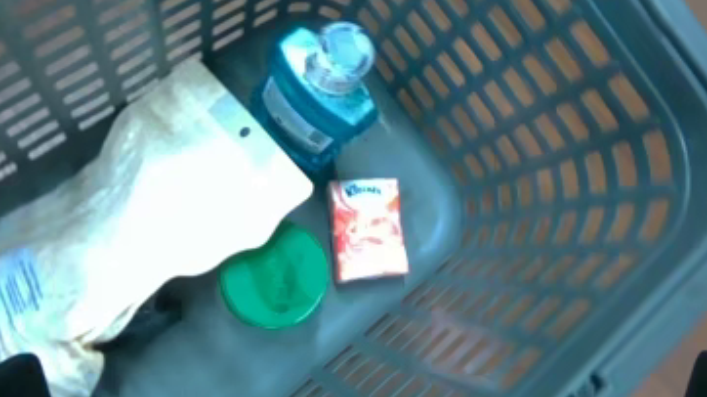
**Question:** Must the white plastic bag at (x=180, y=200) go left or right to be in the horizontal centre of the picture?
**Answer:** right

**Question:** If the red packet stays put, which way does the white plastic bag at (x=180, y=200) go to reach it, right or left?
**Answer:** right

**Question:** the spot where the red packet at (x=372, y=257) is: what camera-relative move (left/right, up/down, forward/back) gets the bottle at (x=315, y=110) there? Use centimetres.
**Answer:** 3.4 to the right / 9.9 down / 7.9 forward

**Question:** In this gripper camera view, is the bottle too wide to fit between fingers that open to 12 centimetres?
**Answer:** no

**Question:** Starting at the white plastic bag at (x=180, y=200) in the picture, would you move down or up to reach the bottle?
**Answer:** up

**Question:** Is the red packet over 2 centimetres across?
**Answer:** yes

